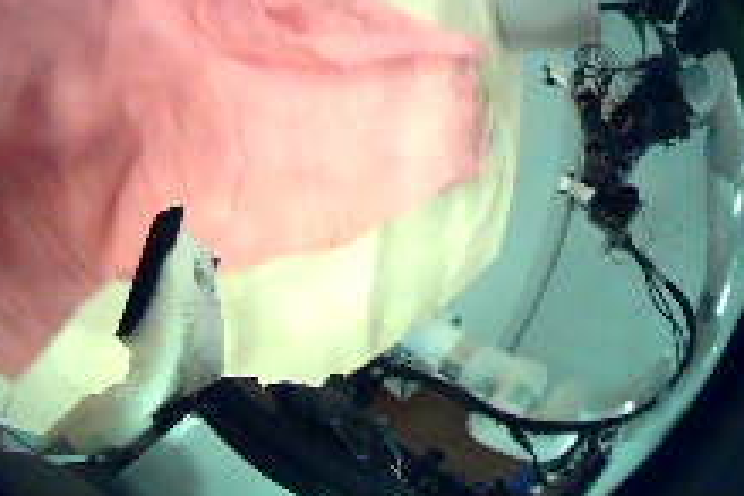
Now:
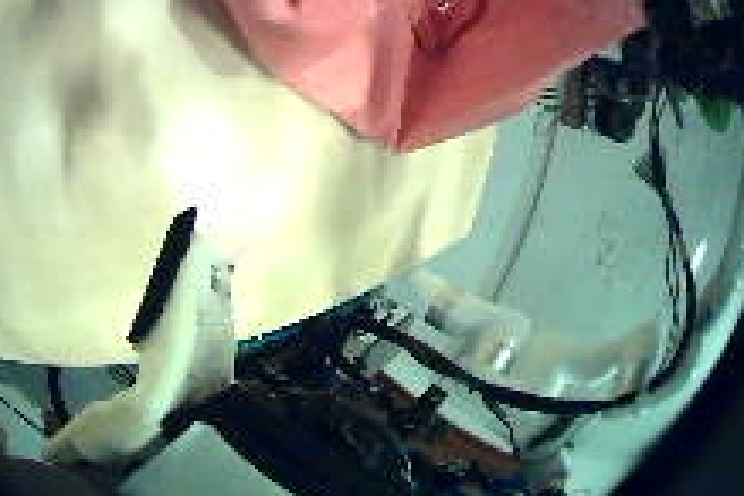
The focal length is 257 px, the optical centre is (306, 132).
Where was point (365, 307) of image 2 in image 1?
[381, 357]
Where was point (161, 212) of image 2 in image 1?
[119, 362]
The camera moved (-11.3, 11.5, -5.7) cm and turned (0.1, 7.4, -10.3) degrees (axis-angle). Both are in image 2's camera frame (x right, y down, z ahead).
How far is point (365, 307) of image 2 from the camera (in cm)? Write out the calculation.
Match in image 1: (381, 357)
Lens distortion: too large to triangulate
Estimated depth ≈ 49.1 cm
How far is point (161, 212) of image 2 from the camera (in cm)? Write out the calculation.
Match in image 1: (119, 362)
Lens distortion: too large to triangulate
Estimated depth ≈ 17.5 cm
